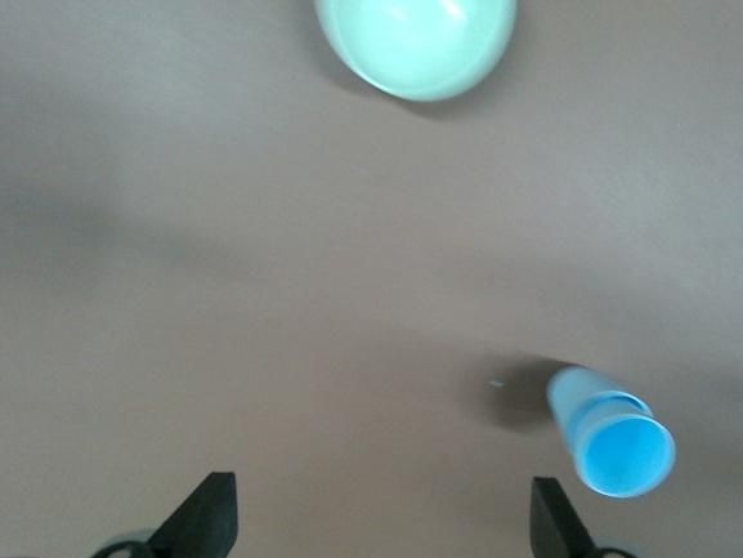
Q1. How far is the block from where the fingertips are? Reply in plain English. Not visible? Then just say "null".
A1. null

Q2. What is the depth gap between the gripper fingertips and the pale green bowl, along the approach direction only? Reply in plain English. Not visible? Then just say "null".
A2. To be level with the pale green bowl, the gripper must still advance 25.7 cm.

